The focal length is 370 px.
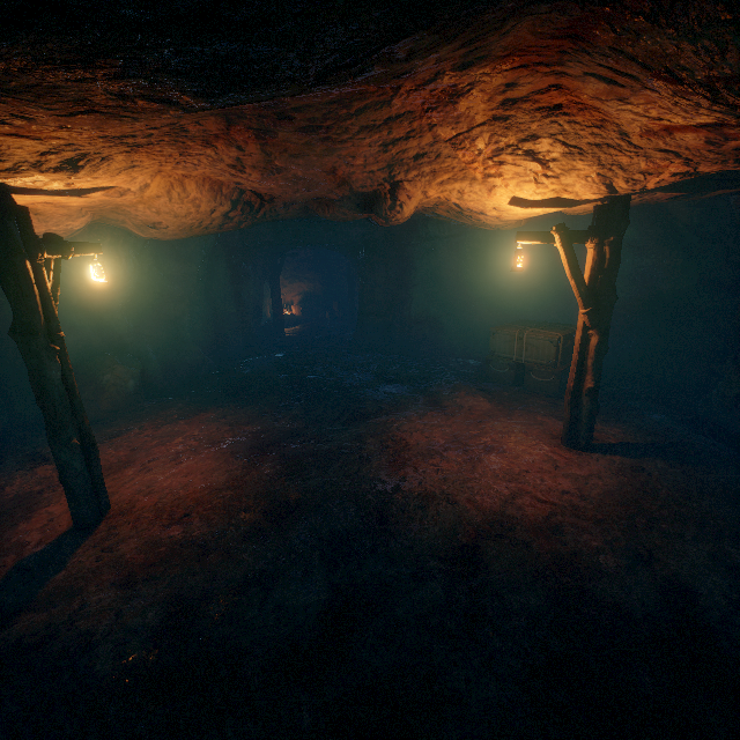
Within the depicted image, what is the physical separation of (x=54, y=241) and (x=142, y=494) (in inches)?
167

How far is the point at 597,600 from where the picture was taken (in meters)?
4.32

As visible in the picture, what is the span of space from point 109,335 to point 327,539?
10262mm

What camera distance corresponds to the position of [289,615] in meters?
4.17

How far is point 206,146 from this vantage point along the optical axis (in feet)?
16.3

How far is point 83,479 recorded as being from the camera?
5590 mm

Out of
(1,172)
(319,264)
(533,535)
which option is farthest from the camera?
(319,264)

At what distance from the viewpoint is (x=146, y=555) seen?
511 cm

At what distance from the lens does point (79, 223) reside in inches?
296

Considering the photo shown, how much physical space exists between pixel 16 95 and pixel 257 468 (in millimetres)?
6032

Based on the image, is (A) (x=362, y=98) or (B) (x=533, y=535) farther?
(B) (x=533, y=535)

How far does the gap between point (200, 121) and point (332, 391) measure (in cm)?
750

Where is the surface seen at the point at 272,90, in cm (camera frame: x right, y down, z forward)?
(-70, -201, 266)

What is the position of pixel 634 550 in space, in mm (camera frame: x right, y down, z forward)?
(3537, 2422, 4953)

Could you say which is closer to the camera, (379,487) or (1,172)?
(1,172)

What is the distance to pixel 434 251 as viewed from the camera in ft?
47.1

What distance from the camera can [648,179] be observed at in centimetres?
491

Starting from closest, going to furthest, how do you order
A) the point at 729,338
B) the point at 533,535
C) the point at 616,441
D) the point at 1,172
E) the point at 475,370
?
the point at 1,172, the point at 533,535, the point at 616,441, the point at 729,338, the point at 475,370

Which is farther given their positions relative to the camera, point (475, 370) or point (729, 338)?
point (475, 370)

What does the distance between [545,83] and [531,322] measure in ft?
30.4

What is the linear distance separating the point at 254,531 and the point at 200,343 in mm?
11269

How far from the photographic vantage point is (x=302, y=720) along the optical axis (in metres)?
3.23

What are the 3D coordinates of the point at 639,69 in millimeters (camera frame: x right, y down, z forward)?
(1756, -1951, 2406)
